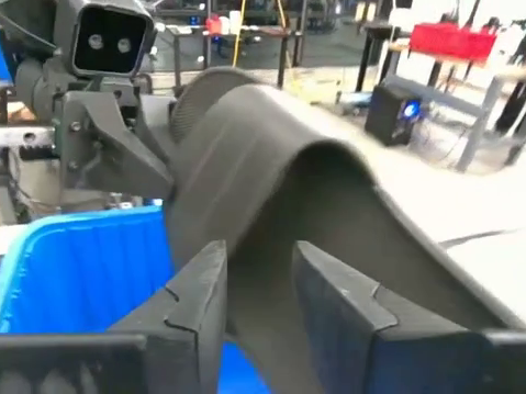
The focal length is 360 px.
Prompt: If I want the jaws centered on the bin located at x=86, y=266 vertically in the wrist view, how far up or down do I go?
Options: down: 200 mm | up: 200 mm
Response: down: 200 mm

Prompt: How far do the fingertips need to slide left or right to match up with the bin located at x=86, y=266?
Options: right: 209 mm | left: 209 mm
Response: left: 209 mm

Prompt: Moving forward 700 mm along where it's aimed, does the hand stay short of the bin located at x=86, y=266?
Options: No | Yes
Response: No

